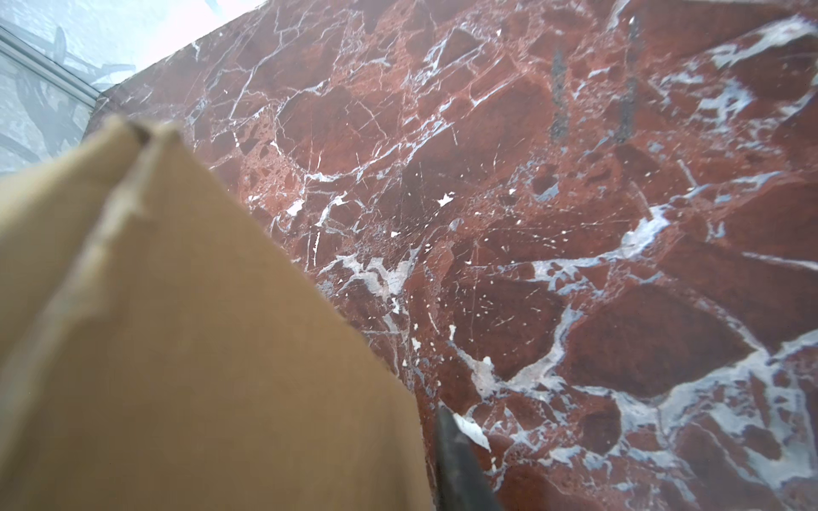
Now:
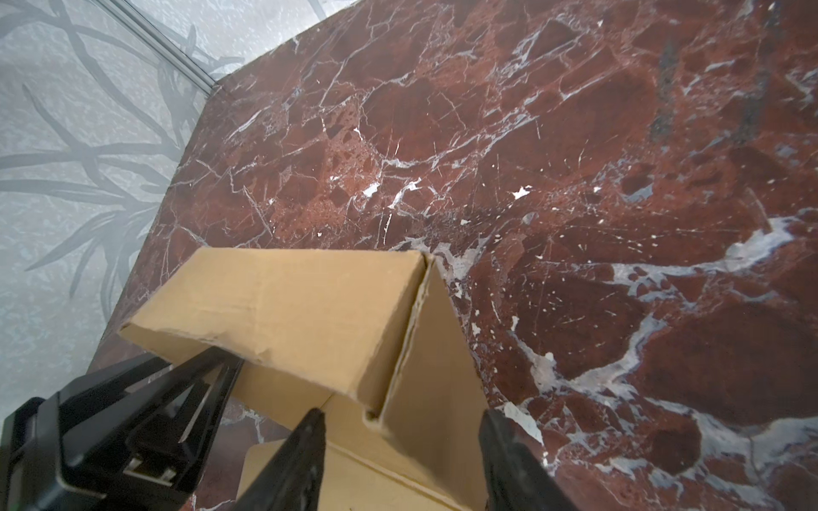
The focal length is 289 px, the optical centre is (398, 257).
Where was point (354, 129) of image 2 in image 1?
[271, 143]
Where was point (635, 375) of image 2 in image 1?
[562, 366]
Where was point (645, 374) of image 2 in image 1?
[570, 363]
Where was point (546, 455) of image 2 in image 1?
[494, 461]
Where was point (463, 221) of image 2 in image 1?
[393, 233]
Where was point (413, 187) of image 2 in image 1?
[339, 201]
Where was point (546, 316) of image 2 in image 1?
[480, 321]
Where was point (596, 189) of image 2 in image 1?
[511, 191]
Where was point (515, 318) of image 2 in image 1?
[452, 327]
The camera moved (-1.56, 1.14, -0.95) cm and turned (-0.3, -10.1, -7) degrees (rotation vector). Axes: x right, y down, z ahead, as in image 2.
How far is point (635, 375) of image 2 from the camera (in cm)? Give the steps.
Same point in image 1: (562, 366)
Lens distortion: small
Corrected for the turn = (562, 366) rotated by (0.3, 10.1, 7) degrees = (620, 403)
Shift in y = 403 − 375 = 28 px
Pixels from centre = 403 − 257 = 146 px
Depth = (focal length × move down − pixels from centre × move ahead) ÷ shift = (289 × 1.14 − 146 × (-0.95)) ÷ 28 = (329.46 − (-138.7)) ÷ 28 = 468.16 ÷ 28 = 16.7 cm
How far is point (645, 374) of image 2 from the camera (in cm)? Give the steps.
Same point in image 1: (570, 363)
Lens distortion: small
Corrected for the turn = (570, 363) rotated by (0.3, 10.1, 7) degrees = (630, 401)
Shift in y = 401 − 374 = 27 px
Pixels from centre = 401 − 257 = 144 px
Depth = (focal length × move down − pixels from centre × move ahead) ÷ shift = (289 × 1.14 − 144 × (-0.95)) ÷ 27 = (329.46 − (-136.8)) ÷ 27 = 466.26 ÷ 27 = 17.3 cm
